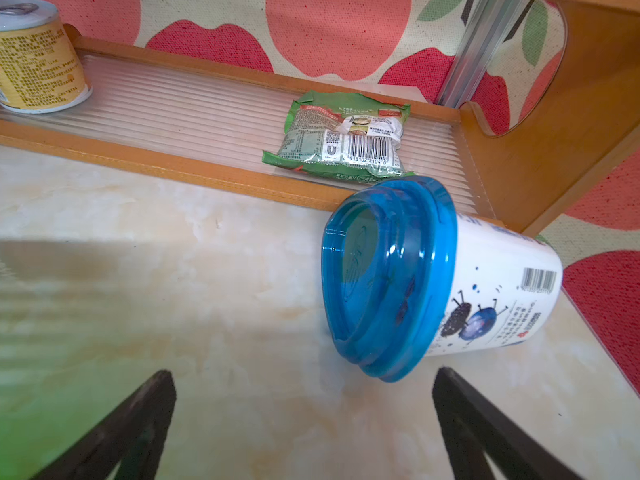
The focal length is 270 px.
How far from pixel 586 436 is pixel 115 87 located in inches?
18.27

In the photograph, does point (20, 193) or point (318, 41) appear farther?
point (318, 41)

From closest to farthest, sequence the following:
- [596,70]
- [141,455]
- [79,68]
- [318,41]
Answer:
[141,455]
[596,70]
[79,68]
[318,41]

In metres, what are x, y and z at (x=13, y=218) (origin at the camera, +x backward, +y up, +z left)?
(-0.176, 0.014, 0.219)

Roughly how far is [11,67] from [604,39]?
0.42 meters

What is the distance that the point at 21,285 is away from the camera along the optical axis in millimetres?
154

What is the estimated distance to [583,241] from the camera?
0.948ft

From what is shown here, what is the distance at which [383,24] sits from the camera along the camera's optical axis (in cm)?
36.6

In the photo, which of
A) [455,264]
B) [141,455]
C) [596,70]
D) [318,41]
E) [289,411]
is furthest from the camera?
[318,41]

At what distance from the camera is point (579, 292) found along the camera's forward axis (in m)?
0.29

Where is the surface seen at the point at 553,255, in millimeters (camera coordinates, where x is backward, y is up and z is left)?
(-161, -8, -129)

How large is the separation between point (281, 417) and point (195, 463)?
4.3 centimetres

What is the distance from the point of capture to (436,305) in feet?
0.38

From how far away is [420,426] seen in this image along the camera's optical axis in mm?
155

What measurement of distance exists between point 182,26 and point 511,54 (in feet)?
1.39

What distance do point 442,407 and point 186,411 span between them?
0.400 ft

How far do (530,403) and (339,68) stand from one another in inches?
16.20

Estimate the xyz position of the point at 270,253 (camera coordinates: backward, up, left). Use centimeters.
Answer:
(-19.8, -0.9, 3.7)

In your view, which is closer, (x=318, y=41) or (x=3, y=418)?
(x=3, y=418)

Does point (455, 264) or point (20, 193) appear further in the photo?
point (20, 193)

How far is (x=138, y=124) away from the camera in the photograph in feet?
0.81

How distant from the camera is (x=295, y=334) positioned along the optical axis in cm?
16.9

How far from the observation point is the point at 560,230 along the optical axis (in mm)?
305
